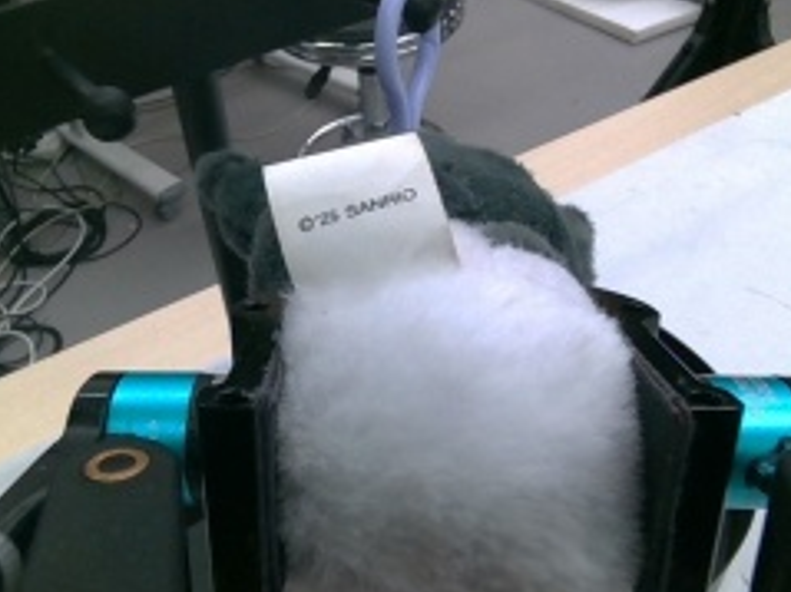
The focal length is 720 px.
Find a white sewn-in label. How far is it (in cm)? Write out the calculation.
Location: (355, 196)
Opposite edges: (280, 235), (438, 197)
Size in pixels = sqrt((438 - 280)^2 + (235 - 197)^2) = 163 px
Actual size ≈ 2.0 cm
Distance = focal length * actual size / size in pixels = 720 * 2.0 / 163 = 8.8 cm
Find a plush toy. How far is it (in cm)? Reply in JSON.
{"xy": [458, 428], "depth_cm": 7.6}
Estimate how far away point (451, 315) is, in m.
0.08
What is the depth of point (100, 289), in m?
1.37
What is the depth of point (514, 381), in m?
0.08
